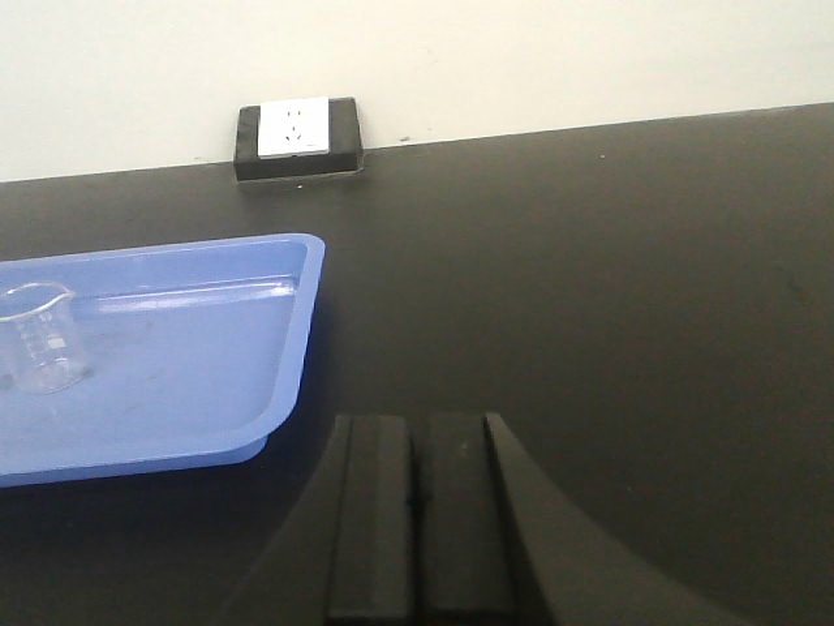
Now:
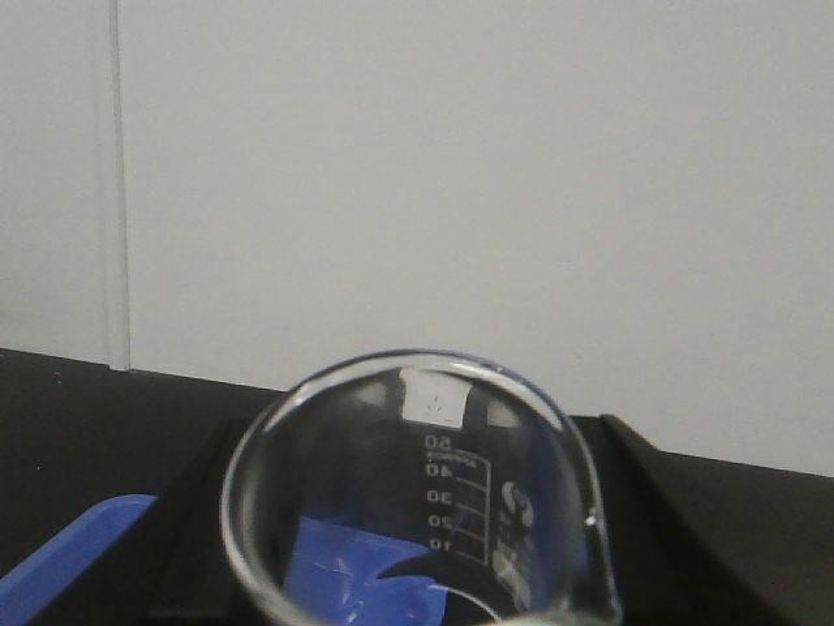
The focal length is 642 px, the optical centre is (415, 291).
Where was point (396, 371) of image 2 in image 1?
moved
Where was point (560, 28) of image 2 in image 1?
out of view
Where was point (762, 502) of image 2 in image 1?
[628, 135]
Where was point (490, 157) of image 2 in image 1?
out of view
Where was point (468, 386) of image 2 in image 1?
moved
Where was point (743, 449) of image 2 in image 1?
[606, 99]
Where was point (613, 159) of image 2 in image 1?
out of view
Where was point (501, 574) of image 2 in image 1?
moved
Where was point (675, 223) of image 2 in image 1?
out of view
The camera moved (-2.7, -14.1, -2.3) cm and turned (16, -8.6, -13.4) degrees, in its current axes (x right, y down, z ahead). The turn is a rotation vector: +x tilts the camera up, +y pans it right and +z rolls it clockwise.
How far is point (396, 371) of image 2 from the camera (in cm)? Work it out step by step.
In image 1: it moved, so can't triangulate
Depth by eye ≈ 11.5 cm
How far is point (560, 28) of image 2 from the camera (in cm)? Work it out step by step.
In image 1: out of view, so can't triangulate
Depth by eye ≈ 76.3 cm
